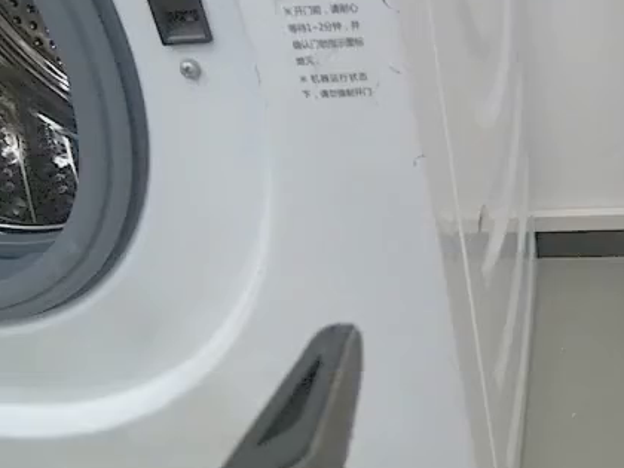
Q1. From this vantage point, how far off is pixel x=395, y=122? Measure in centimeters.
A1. Pixel x=395, y=122 sits about 31.2 centimeters away.

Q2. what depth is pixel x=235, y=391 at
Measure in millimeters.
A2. It's roughly 438 millimeters from the lens.

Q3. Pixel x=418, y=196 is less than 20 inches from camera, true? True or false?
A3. true

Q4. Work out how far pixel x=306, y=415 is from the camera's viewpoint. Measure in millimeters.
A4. It's roughly 93 millimeters from the lens.

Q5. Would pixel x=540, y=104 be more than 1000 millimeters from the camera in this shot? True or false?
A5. false

